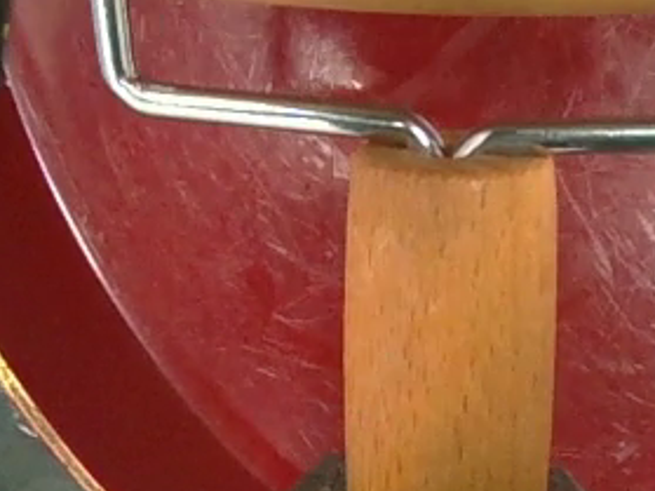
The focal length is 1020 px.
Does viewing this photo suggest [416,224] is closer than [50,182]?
Yes

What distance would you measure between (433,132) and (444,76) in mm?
52

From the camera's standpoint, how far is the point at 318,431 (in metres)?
0.167

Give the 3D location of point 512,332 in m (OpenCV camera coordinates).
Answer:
(0.019, 0.009, 0.104)

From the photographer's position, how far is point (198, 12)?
0.529 ft

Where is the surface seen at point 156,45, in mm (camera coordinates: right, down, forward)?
(-25, -30, 163)

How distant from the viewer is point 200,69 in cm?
16.2

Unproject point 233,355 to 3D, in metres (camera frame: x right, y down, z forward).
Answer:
(-0.015, 0.018, 0.168)

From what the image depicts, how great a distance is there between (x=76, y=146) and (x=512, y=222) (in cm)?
8.7

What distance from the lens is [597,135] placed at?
10.9 centimetres

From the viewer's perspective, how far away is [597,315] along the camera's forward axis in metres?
0.157

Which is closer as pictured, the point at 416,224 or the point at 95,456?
the point at 416,224

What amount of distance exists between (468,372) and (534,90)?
65mm

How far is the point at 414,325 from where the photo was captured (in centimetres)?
10.4

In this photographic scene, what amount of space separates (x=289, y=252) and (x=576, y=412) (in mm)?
53

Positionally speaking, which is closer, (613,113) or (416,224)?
(416,224)

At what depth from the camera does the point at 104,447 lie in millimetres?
151

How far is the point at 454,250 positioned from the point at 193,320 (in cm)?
7.5

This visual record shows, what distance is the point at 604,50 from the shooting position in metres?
0.152

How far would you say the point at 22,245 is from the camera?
0.158 metres
